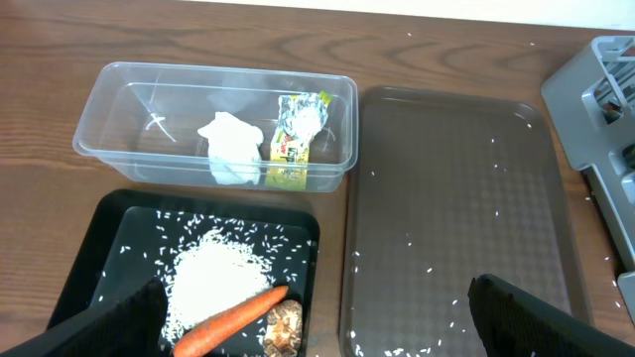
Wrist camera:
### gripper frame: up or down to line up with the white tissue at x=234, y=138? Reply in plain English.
To aim directly at the white tissue at x=234, y=138, the end effector must shift, in its own frame, down.

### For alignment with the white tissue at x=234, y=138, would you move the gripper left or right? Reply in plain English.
Relative to the end effector, the white tissue at x=234, y=138 falls on the left.

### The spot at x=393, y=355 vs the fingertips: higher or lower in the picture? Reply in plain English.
The spot at x=393, y=355 is lower in the picture.

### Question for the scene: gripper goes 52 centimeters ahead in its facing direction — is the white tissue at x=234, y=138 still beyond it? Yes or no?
No.

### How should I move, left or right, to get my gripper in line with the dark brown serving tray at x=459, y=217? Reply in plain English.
Relative to the end effector, the dark brown serving tray at x=459, y=217 falls on the right.

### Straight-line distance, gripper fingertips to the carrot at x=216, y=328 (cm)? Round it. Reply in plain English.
The carrot at x=216, y=328 is located 31 centimeters from the end effector's fingertips.

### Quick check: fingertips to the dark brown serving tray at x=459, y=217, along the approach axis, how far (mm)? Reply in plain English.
The axial distance from the jaws to the dark brown serving tray at x=459, y=217 is 299 millimeters.

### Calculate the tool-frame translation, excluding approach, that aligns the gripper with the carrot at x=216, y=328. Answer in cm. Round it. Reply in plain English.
To center the carrot at x=216, y=328 on the tool axis, the gripper moves 11 centimeters left and 23 centimeters down.

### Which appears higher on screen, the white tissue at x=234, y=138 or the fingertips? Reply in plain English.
In the picture, the white tissue at x=234, y=138 appears higher than the fingertips.

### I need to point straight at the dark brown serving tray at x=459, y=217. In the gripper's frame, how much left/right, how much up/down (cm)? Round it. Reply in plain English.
The alignment correction needed for the dark brown serving tray at x=459, y=217 in gripper coordinates is 19 centimeters right and 17 centimeters down.

